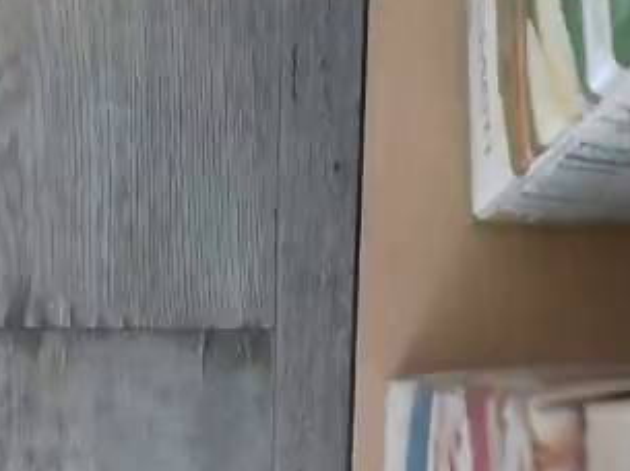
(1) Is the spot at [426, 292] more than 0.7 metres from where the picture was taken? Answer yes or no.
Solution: no
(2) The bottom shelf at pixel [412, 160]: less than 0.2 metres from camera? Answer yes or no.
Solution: no
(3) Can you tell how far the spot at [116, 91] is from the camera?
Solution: 0.417 metres
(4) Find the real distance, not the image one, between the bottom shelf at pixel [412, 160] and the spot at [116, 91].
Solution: 0.128 metres
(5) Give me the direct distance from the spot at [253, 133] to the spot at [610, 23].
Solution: 0.261 metres
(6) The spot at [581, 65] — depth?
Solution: 0.177 metres
